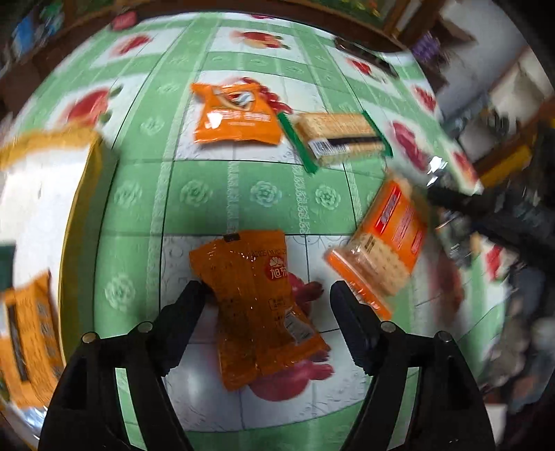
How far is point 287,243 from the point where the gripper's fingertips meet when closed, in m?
0.029

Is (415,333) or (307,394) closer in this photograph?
(307,394)

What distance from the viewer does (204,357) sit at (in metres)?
0.105

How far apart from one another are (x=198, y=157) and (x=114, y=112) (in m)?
0.113

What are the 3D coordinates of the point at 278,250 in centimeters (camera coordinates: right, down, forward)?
(0.6, 1.3, 11.9)

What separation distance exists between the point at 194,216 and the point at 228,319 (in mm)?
67

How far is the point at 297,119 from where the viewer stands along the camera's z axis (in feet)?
0.520

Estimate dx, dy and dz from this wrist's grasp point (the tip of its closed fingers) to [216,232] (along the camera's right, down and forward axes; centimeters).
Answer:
(-3.1, -3.2, 0.1)

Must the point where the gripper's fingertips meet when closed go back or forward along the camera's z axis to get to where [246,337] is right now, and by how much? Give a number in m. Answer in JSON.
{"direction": "back", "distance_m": 0.025}

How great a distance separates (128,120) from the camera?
14.5 cm

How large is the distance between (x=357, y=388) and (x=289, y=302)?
94 millimetres

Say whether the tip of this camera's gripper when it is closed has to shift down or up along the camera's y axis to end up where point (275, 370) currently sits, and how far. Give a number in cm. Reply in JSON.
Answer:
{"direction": "down", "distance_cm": 4.7}

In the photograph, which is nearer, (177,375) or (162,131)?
(177,375)

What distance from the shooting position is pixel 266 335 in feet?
0.349

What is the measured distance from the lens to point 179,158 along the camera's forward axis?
0.143 metres

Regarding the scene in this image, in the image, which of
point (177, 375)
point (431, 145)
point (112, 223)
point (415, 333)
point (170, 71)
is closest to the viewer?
point (177, 375)

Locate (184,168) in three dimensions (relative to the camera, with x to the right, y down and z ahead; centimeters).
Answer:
(-5.9, -4.2, 14.1)

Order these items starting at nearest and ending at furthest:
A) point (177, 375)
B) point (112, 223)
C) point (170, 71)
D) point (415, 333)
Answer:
1. point (177, 375)
2. point (112, 223)
3. point (415, 333)
4. point (170, 71)

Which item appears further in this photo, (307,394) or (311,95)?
(311,95)

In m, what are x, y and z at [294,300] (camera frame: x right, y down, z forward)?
(0.017, 0.046, 0.128)

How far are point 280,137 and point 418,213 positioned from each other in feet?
0.446

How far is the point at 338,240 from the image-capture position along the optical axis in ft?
0.488

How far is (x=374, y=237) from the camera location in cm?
13.5

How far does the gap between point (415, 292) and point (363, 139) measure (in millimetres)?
146

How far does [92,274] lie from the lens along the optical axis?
98 millimetres

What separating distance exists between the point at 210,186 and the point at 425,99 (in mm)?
523

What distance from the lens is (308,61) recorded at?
23.8cm
